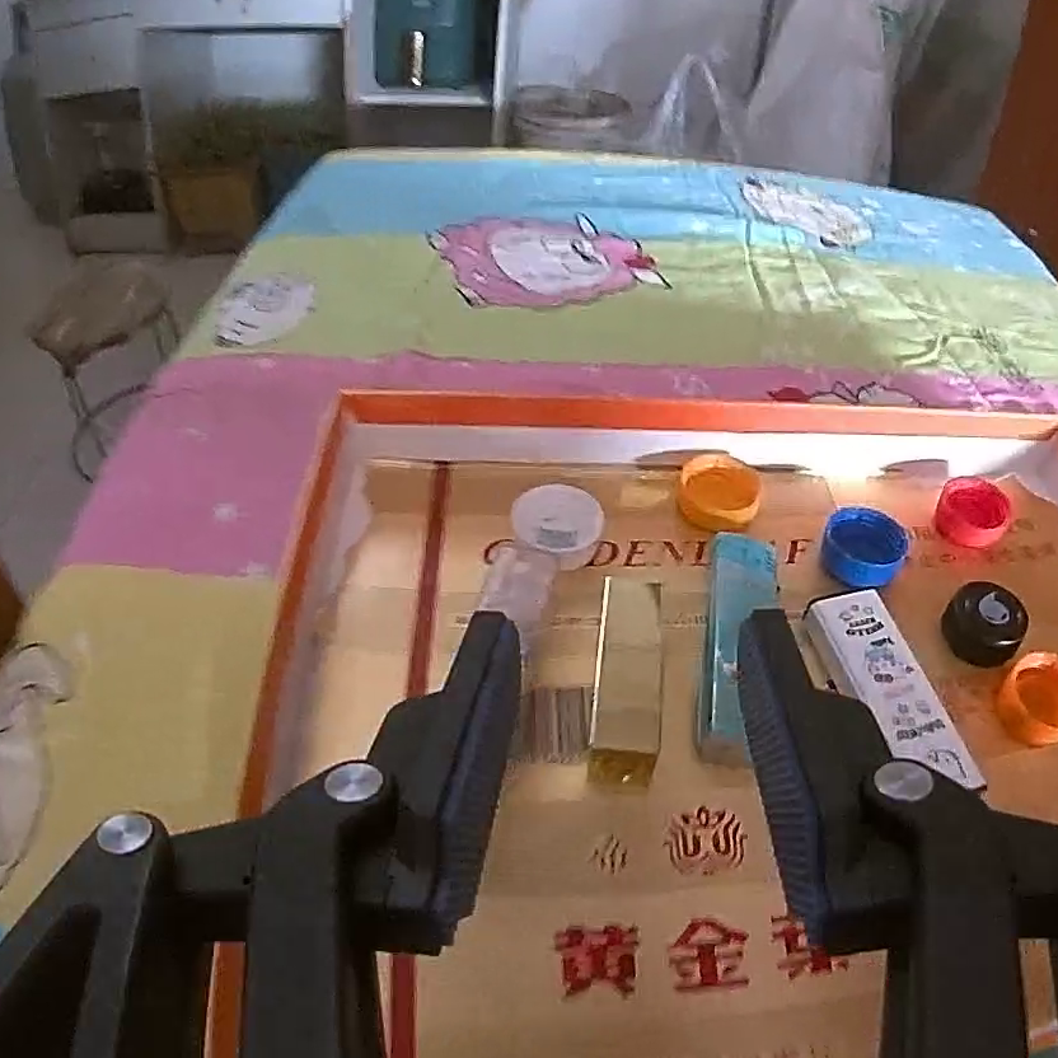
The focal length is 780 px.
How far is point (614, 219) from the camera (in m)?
0.474
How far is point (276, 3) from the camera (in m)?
1.291
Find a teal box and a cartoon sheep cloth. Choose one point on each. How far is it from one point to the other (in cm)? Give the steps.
Teal box: at (744, 566), depth ≈ 24.6 cm
Cartoon sheep cloth: at (504, 262), depth ≈ 41.7 cm
Offset across the image ≈ 17.2 cm
Depth offset = 41.7 − 24.6 = 17.1 cm
Straight-line distance = √(offset across the image² + depth offset²) = √(17.2² + 17.1²) = 24.3 cm
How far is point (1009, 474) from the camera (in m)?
0.311
